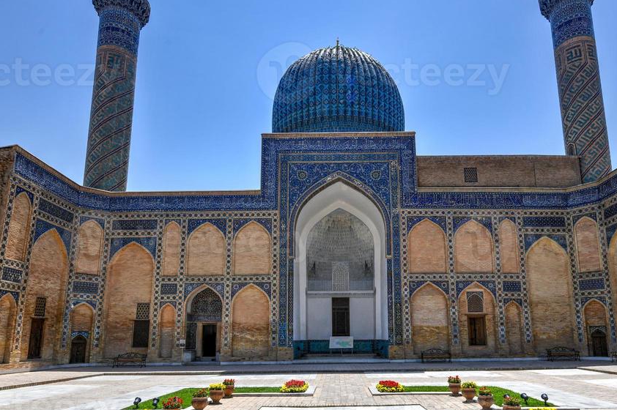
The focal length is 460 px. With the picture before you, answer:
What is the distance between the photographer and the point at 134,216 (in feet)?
71.4

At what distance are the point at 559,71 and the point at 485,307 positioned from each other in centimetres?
1457

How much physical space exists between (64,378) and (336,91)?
18735 mm

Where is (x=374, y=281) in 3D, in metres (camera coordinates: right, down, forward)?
(3.52, 4.13, 23.92)

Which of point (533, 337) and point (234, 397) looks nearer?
point (234, 397)

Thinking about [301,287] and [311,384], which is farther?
[301,287]

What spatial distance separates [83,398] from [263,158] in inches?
553

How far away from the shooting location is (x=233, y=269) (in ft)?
68.4

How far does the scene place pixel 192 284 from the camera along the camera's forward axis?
68.2 ft

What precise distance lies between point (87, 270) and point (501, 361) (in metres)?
18.1

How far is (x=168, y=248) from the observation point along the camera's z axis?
21.3m

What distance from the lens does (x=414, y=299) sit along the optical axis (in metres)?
20.0

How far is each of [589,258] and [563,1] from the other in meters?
15.1

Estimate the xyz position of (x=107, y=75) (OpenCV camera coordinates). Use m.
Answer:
(-10.65, -6.71, 26.47)

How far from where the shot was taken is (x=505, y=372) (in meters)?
14.2

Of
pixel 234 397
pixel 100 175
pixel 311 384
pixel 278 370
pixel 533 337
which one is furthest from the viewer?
pixel 100 175

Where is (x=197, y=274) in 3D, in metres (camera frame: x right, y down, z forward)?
(-4.97, 3.22, 20.91)

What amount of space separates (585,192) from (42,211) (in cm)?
2306

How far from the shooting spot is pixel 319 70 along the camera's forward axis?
2658cm

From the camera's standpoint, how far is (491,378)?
491 inches

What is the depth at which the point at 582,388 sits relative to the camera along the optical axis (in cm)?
1006

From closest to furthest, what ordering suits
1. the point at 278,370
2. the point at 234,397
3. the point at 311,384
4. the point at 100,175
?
the point at 234,397
the point at 311,384
the point at 278,370
the point at 100,175

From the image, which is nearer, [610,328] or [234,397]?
[234,397]
